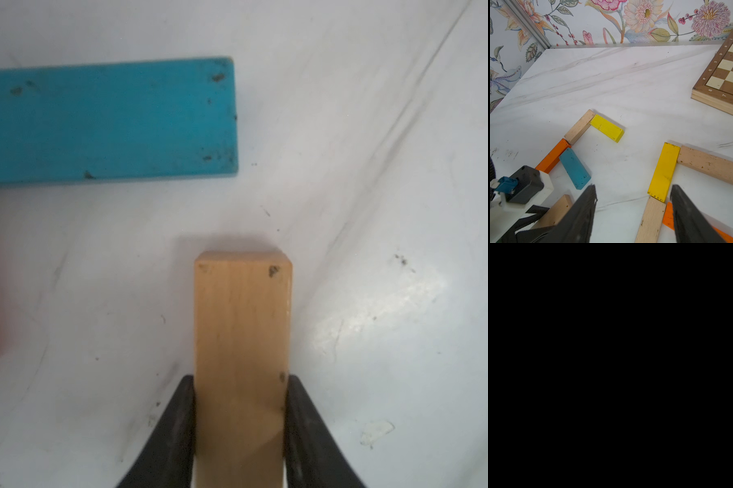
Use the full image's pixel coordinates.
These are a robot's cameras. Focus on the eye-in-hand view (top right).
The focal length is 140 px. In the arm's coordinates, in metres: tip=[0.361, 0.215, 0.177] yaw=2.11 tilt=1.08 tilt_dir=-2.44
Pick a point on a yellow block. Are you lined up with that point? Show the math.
Yellow block: at (663, 170)
Going straight down, the gripper lands at: (658, 206)
Error right in the image ≈ 0.015 m
Error up in the image ≈ 0.050 m
Image right, in the arm's axes = (cos(yaw), sin(yaw)) = (cos(2.11), sin(2.11)) = (-0.513, 0.858)
Image up, in the arm's axes = (-sin(yaw), cos(yaw)) = (-0.858, -0.513)
Move = error right * image right + error up * image up = 0.015 * (-0.513, 0.858) + 0.050 * (-0.858, -0.513) = (-0.051, -0.013) m
New position = tip + move = (0.361, 0.215) + (-0.051, -0.013) = (0.310, 0.202) m
Length of the move = sqrt((-0.051)^2 + (-0.013)^2) = 0.053 m
Lined up (within 0.02 m)? 0.053 >= 0.02, so no
